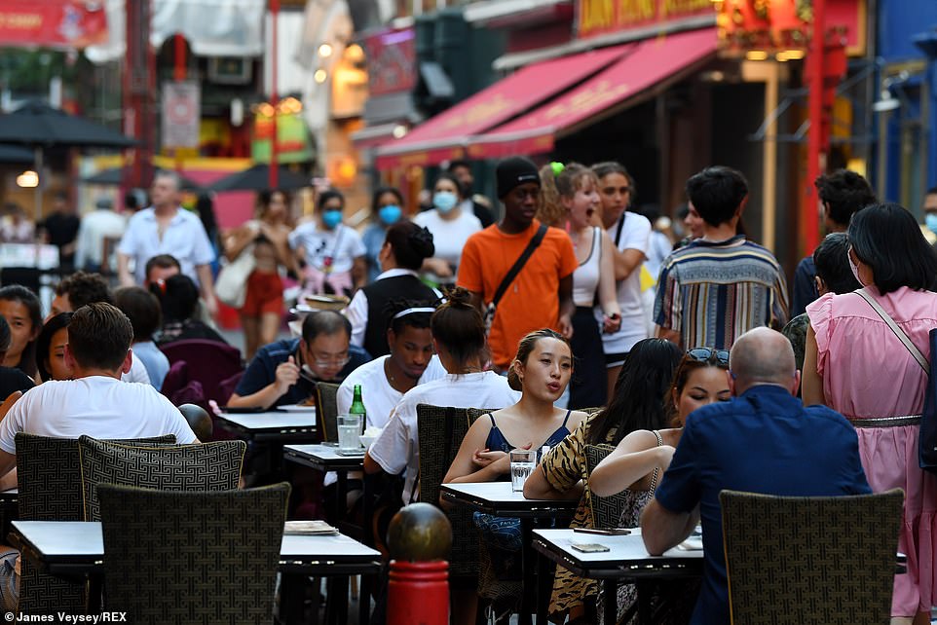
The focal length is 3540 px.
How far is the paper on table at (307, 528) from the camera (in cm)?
1179.7
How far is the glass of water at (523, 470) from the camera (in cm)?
1361.7
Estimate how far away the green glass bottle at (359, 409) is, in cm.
1670.3
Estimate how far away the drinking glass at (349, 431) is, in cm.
1637.5
